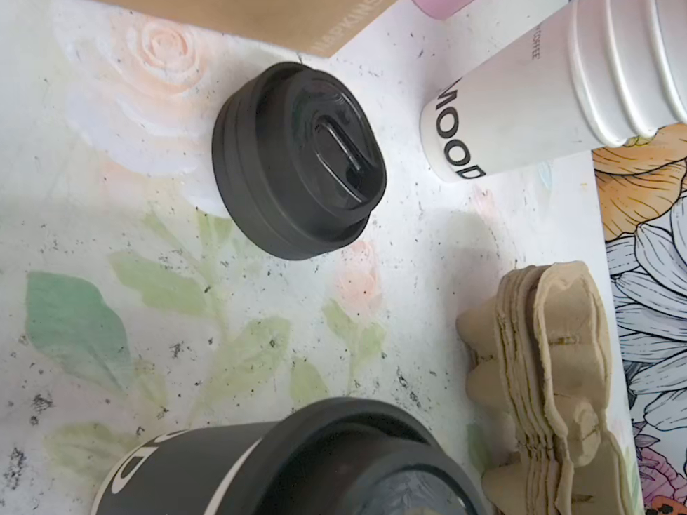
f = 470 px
narrower than 37 mm, the round black lid seen at (x=300, y=172)? Answer yes or no.
Answer: No
Give me the range from the camera to the round black lid seen at (x=300, y=172). Tell me briefly.
Answer: That's 208 mm.
